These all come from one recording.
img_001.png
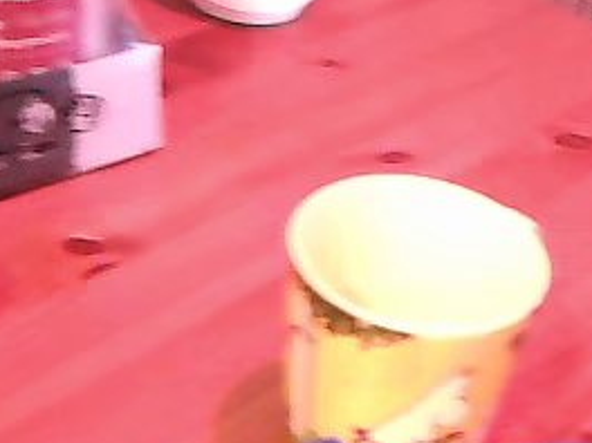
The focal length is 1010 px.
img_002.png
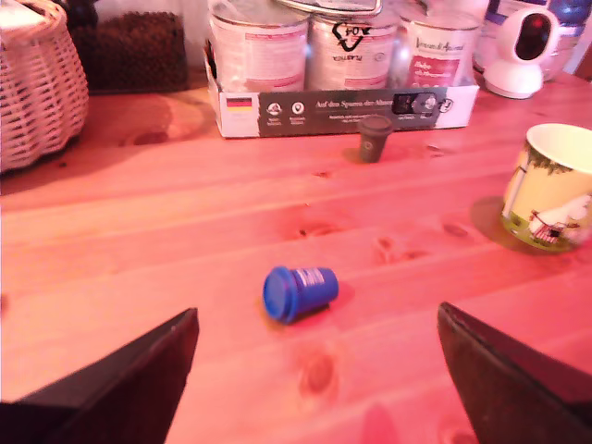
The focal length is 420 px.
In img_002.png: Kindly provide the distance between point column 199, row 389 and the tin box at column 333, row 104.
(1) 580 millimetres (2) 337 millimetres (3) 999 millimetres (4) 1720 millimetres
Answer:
2
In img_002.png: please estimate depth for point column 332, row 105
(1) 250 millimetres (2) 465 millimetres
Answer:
2
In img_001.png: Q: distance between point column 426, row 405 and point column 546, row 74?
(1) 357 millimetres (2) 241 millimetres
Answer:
1
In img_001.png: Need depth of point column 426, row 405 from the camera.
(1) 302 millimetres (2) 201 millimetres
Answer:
1
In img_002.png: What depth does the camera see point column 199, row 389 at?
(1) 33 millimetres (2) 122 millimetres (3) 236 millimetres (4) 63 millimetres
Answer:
3
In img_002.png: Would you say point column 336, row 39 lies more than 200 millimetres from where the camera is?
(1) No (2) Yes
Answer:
2
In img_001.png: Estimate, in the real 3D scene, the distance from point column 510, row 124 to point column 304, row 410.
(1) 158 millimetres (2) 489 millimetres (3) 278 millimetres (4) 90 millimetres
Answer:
3
